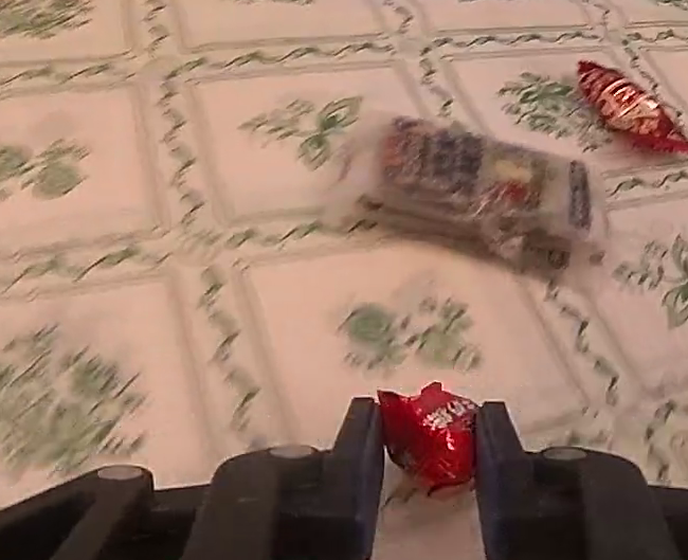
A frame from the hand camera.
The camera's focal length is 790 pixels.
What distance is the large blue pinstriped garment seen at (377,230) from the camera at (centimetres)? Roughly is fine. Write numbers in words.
no large blue pinstriped garment visible
So how far away from us is the small red candy seen at (433,455) in this picture (centimetres)? Roughly is fine. Write numbers in words.
fourteen centimetres
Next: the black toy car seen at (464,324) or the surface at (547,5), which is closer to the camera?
not visible
